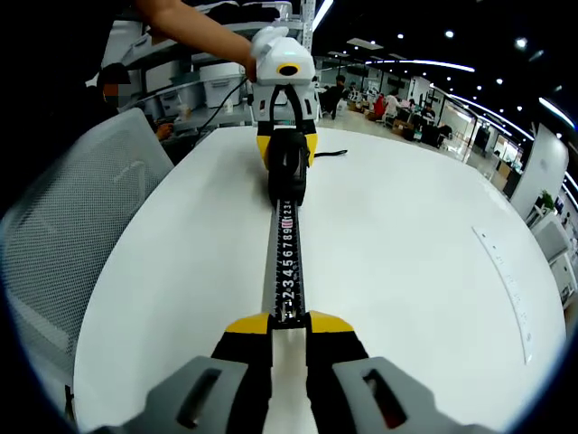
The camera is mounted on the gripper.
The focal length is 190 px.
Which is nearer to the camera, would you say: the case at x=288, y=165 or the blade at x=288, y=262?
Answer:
The blade
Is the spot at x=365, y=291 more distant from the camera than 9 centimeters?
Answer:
Yes
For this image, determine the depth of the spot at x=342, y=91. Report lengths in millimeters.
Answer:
3314 millimeters
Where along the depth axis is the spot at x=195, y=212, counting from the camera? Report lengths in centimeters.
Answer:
22.4 centimeters
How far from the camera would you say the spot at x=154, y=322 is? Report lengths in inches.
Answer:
4.7 inches
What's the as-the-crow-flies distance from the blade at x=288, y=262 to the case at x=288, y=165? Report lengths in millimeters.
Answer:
110 millimeters
